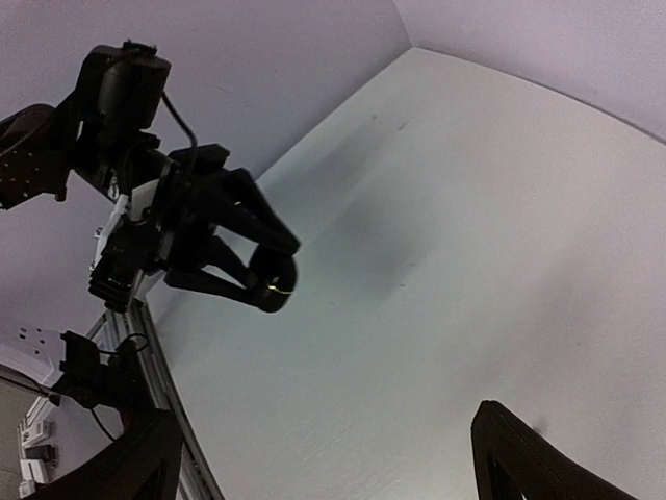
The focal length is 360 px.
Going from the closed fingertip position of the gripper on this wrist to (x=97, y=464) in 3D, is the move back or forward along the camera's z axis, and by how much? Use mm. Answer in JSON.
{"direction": "back", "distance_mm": 31}

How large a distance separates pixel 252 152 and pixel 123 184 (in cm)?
38.5

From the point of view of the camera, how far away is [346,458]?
0.323 meters

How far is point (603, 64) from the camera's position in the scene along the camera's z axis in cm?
32.6

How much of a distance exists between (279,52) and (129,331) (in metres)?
0.541

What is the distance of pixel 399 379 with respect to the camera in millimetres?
342

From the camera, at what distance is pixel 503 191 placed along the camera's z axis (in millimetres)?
390

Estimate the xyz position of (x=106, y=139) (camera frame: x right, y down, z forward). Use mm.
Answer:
(-167, -85, 229)

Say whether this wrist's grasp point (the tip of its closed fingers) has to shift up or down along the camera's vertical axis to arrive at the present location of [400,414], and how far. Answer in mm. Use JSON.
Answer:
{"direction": "down", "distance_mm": 109}

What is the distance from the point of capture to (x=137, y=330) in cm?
55.6

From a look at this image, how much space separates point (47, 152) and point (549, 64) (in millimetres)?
613

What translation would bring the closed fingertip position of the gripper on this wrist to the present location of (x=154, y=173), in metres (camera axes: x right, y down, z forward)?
(-0.127, -0.110, 0.150)

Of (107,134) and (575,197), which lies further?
(575,197)

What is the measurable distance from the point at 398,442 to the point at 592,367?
20.1cm

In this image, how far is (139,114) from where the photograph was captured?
228 mm

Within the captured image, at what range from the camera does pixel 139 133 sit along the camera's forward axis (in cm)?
24.6

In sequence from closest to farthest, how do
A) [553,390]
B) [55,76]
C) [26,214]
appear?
[553,390], [55,76], [26,214]

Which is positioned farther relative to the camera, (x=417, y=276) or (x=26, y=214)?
(x=26, y=214)

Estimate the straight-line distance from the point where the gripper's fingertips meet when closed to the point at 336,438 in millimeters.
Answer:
284

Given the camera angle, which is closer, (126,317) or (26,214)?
(26,214)

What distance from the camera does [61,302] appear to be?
1.748 feet

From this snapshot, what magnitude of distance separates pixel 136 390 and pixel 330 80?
0.612 m

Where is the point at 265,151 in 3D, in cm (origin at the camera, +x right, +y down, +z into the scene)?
(-10.5, -17.4, 60.8)

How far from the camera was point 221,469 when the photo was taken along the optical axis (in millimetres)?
374

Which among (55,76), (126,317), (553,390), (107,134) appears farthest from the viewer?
(126,317)

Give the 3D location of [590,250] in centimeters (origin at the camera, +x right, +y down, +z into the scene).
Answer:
(27.9, 0.0, 30.6)

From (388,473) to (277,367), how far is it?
18.3 centimetres
